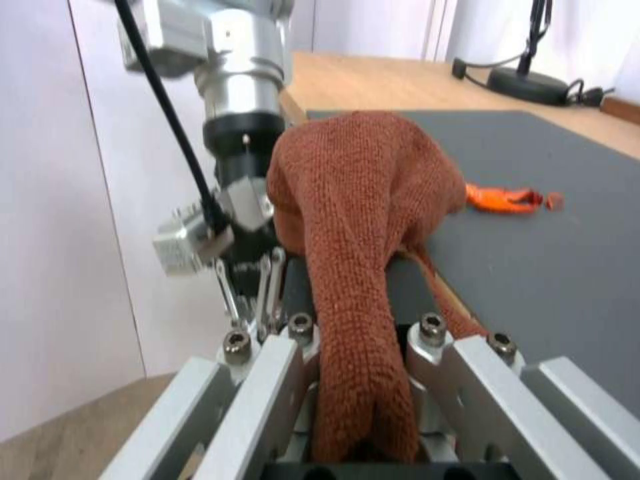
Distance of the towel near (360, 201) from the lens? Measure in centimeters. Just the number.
11.3
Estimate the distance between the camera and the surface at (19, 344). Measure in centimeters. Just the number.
82.8
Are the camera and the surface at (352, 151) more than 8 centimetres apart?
yep
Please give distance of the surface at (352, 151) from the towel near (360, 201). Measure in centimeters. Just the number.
2.0
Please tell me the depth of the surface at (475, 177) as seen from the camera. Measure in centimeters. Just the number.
32.4
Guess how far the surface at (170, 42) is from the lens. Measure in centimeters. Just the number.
23.8
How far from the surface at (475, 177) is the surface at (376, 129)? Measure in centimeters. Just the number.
23.4
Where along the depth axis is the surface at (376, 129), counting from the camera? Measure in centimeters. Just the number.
13.4
